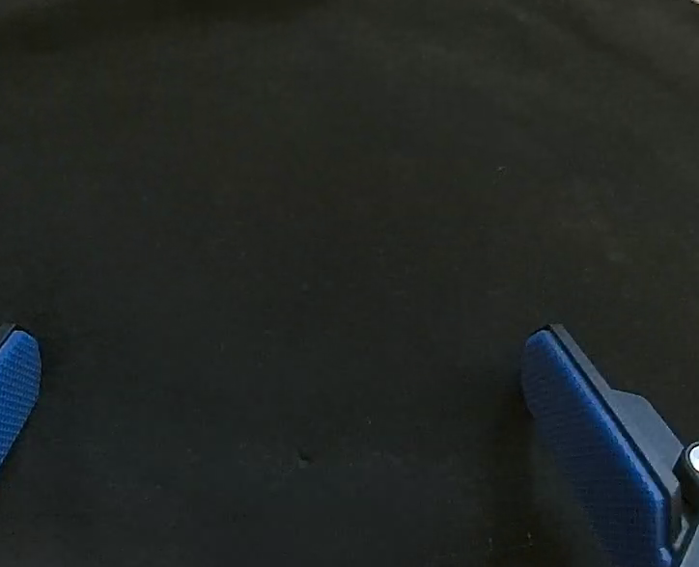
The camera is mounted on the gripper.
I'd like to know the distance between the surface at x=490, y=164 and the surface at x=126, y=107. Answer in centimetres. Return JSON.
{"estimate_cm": 8.6}

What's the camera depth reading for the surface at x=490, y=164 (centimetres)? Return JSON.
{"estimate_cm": 13.7}

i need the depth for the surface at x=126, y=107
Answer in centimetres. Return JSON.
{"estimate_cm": 12.4}

